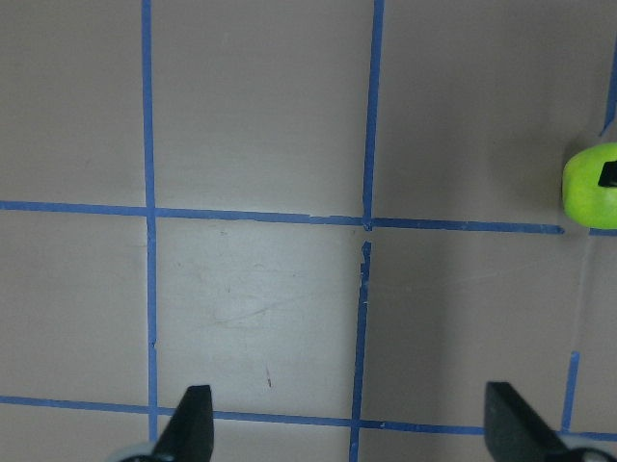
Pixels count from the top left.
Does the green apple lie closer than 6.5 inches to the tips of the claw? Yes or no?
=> No
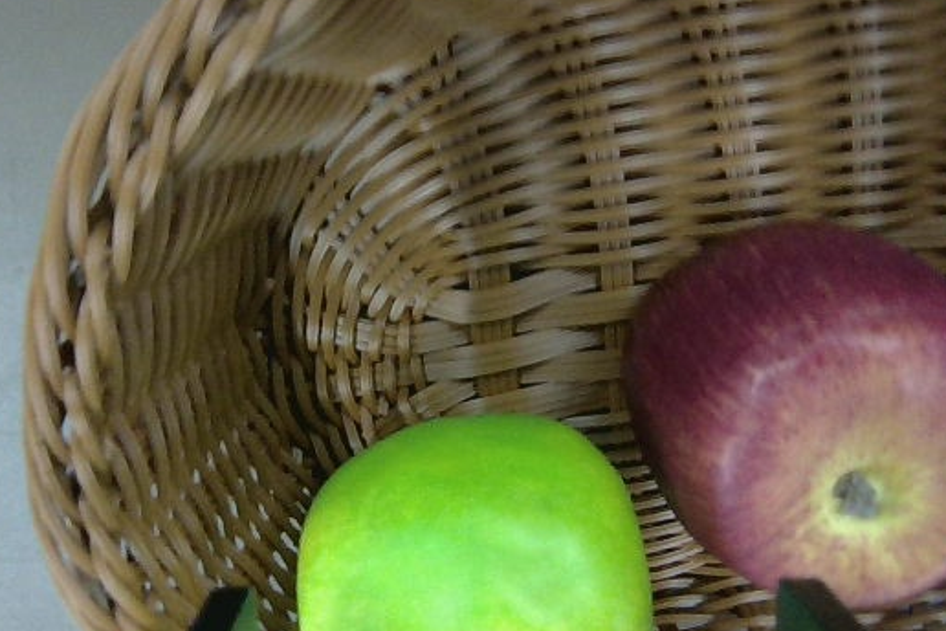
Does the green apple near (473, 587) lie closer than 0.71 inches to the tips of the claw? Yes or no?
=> Yes
